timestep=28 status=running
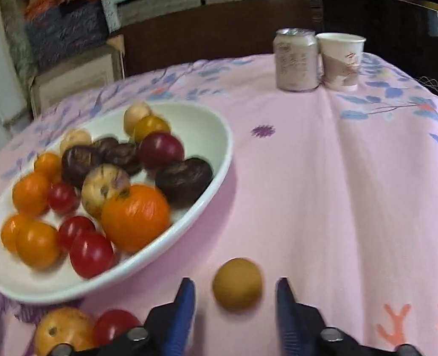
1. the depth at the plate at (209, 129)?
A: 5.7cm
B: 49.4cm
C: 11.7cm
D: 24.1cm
D
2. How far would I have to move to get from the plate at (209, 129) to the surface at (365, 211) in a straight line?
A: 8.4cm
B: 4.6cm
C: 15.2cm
C
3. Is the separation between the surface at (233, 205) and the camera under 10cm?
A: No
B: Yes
A
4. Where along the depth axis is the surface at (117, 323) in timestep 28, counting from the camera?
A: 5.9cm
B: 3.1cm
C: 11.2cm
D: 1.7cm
C
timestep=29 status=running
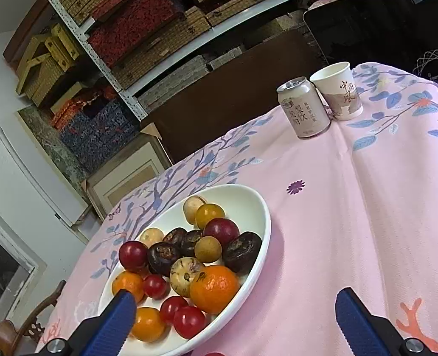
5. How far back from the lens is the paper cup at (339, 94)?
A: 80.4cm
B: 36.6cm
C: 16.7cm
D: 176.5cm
B
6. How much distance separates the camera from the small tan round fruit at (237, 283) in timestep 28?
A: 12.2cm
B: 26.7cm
A
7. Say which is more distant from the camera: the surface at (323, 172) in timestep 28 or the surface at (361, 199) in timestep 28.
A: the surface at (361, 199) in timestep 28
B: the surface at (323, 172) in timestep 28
B
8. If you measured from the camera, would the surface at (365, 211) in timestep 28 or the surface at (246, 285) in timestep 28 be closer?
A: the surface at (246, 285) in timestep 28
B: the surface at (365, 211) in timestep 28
A
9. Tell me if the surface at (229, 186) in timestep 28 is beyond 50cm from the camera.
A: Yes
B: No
B
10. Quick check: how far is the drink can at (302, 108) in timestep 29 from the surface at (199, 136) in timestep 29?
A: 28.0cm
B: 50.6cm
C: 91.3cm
C
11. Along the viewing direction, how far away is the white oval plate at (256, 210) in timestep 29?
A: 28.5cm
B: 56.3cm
A
